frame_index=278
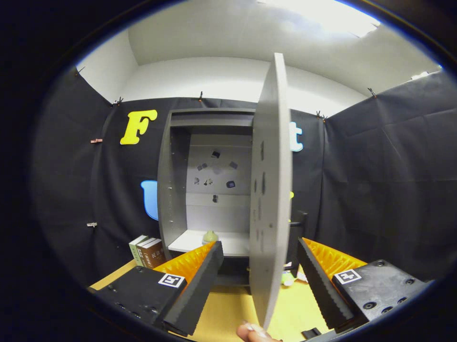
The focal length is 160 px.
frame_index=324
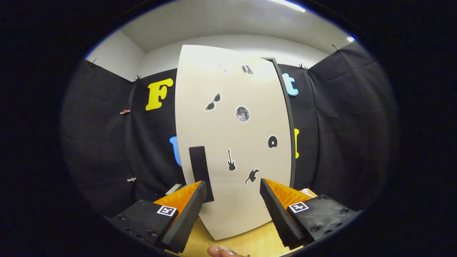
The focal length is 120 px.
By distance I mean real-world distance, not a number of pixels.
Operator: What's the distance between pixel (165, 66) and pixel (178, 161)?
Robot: 107.0 centimetres
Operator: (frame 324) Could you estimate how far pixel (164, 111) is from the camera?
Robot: 83.1 centimetres
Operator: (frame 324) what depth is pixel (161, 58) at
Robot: 86.8 centimetres
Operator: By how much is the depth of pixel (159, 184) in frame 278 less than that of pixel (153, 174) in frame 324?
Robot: 29.0 centimetres
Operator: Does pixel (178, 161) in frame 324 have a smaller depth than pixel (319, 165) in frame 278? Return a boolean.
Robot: True
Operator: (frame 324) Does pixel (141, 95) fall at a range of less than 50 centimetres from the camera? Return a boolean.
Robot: False
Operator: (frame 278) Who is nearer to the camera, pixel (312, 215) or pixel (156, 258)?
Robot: Pixel (156, 258)
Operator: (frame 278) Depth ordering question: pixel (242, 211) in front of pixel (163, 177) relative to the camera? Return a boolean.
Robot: False
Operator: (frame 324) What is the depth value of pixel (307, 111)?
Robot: 91.2 centimetres
